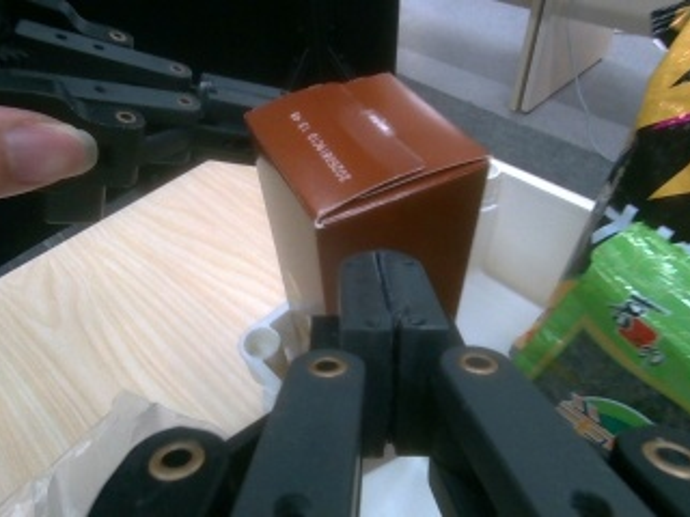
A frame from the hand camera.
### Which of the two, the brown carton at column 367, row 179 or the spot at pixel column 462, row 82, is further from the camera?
the spot at pixel column 462, row 82

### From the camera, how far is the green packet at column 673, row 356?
0.155 metres

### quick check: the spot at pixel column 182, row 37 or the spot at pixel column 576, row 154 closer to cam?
the spot at pixel column 182, row 37

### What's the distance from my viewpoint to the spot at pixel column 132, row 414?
0.270 metres

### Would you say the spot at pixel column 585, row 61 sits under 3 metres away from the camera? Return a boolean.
true

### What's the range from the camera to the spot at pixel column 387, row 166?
0.116 metres

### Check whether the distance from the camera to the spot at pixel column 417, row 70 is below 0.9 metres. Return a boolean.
false

